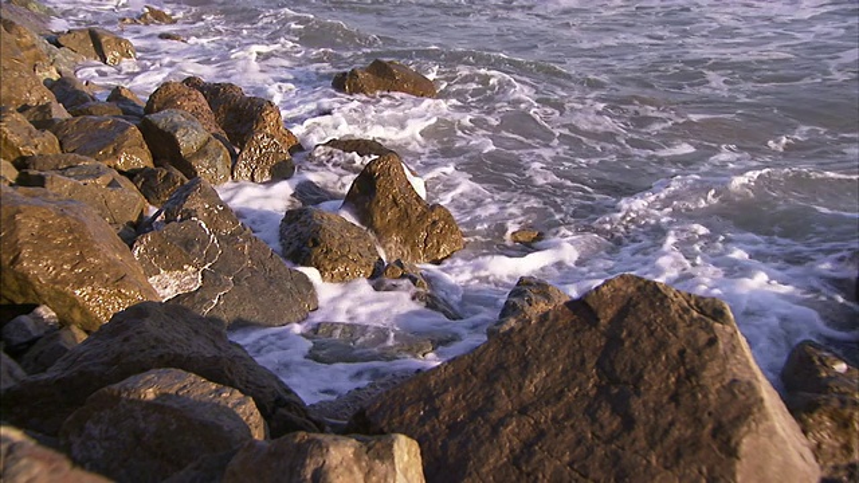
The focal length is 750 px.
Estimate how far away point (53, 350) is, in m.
3.52
